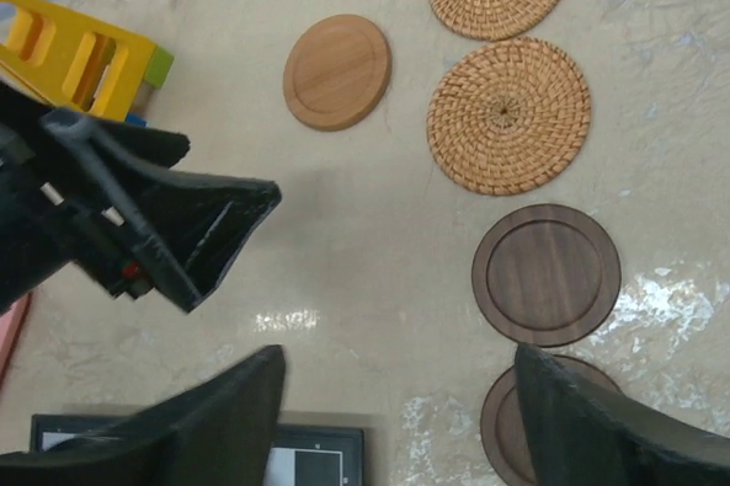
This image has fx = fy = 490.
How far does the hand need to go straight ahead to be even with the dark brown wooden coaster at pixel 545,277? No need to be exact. Approx. 0.12 meters.
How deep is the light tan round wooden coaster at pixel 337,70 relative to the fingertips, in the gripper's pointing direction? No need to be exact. About 0.29 meters along the axis.
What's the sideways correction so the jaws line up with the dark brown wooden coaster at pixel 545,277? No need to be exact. That's 0.09 meters to the right.
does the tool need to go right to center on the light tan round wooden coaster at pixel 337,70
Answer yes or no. No
